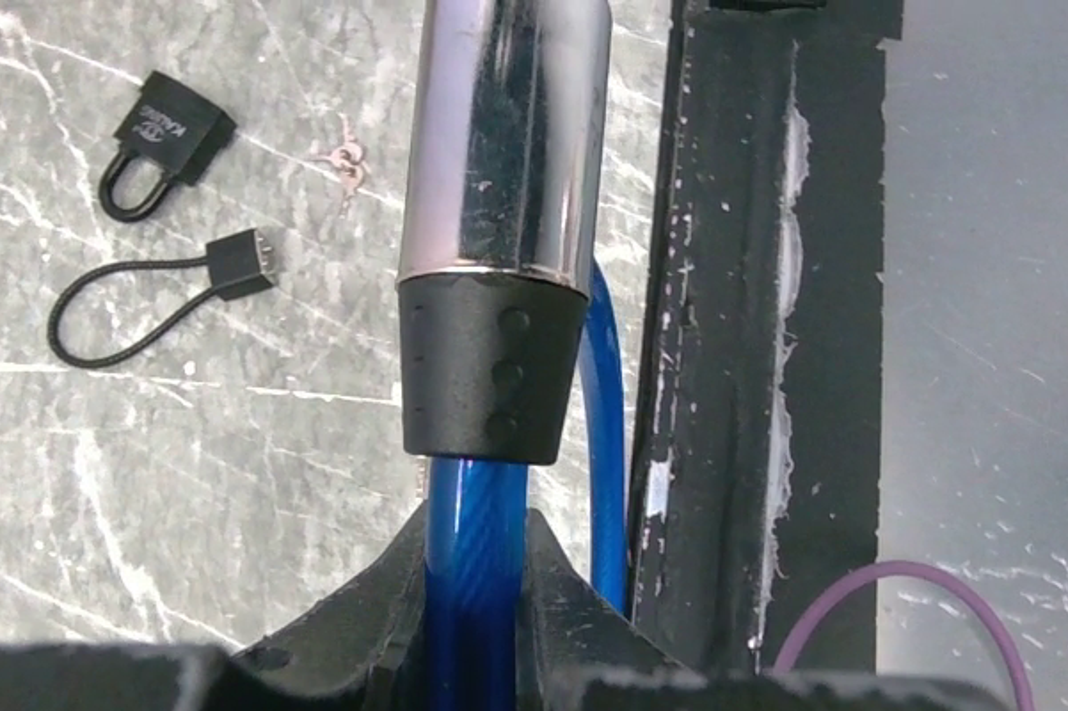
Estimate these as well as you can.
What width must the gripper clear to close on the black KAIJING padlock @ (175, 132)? It measures about 0.053 m.
